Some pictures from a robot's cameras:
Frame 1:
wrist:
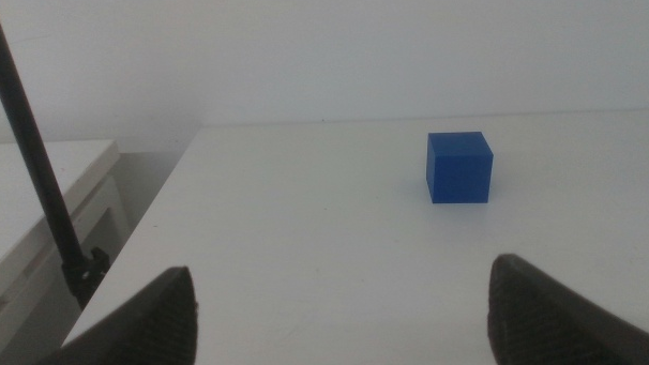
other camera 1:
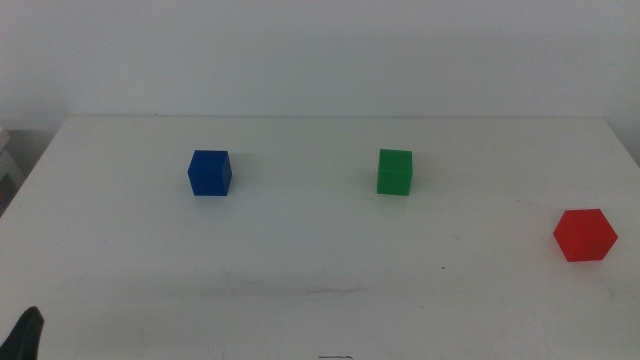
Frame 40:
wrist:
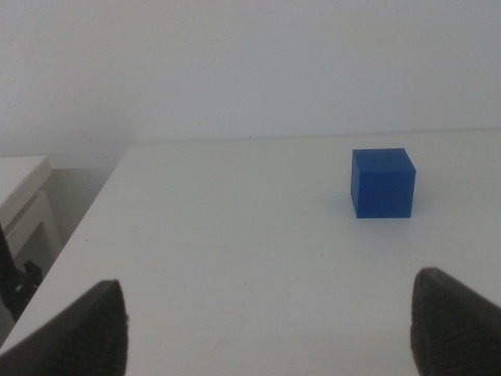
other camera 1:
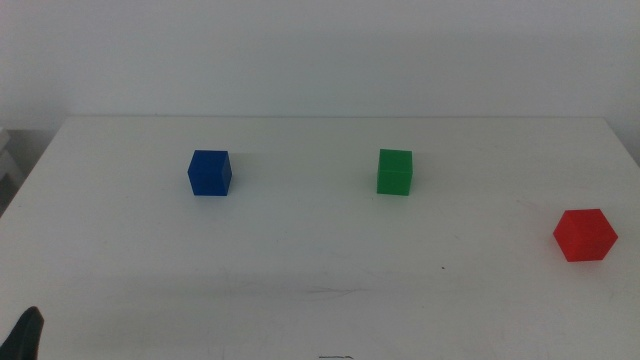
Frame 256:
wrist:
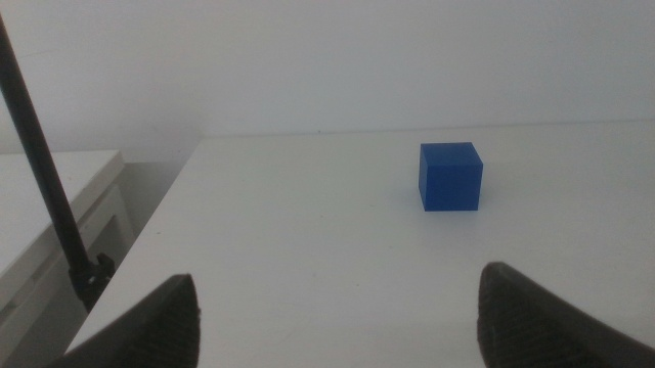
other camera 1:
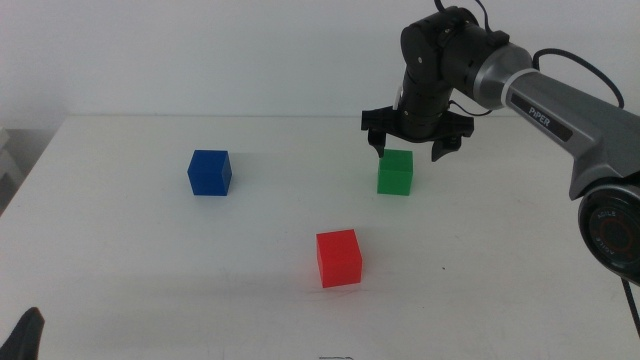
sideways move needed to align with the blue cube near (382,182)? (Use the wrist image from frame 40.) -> It's 11.4 centimetres to the right.
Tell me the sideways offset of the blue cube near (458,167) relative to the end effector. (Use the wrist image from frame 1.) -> That's 11.3 centimetres to the right.
